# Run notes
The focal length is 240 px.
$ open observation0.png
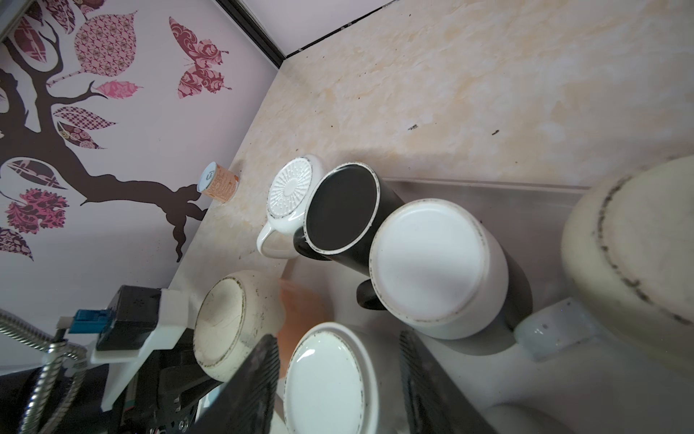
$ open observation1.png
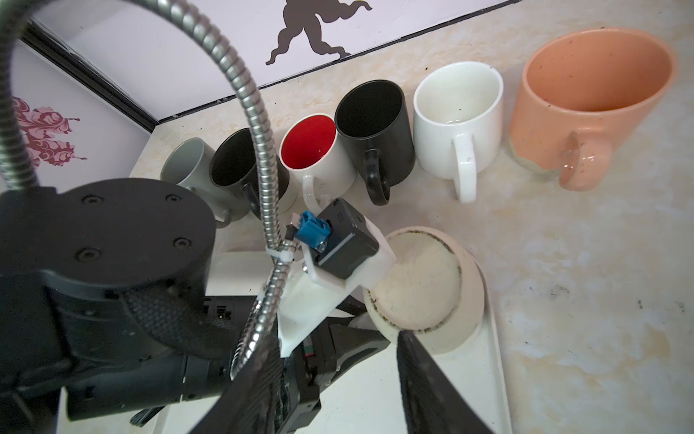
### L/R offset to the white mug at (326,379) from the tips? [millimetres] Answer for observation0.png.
5 left

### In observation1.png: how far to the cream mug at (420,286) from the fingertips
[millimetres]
97

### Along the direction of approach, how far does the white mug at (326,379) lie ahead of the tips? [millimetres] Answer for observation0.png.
36

